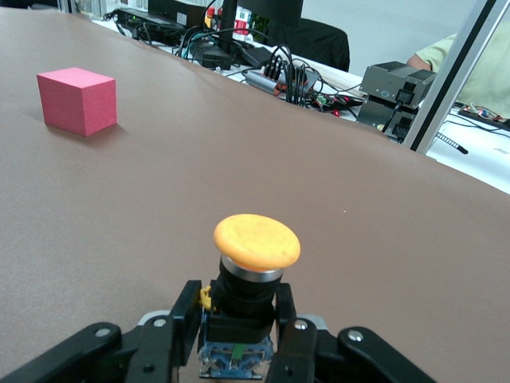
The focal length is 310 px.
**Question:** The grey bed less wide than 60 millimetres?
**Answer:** I can't see the grey bed here.

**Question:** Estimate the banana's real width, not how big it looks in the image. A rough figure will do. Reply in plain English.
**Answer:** I can't spot any banana.

